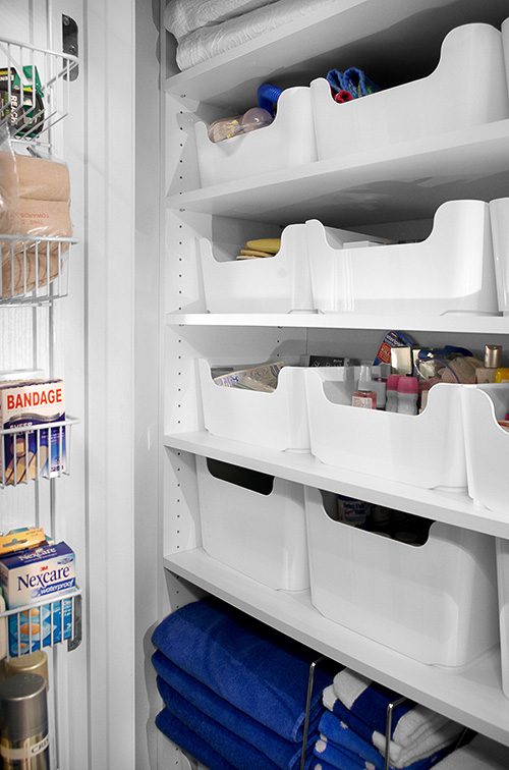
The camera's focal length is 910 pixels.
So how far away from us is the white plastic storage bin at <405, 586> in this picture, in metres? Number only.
1.065
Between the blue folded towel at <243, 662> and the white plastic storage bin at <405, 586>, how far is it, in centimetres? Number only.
27.9
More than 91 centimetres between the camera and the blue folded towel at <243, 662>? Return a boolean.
True
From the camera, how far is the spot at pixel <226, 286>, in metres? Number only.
1.279
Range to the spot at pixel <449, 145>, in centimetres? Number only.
98.5
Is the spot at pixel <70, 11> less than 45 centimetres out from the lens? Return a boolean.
False
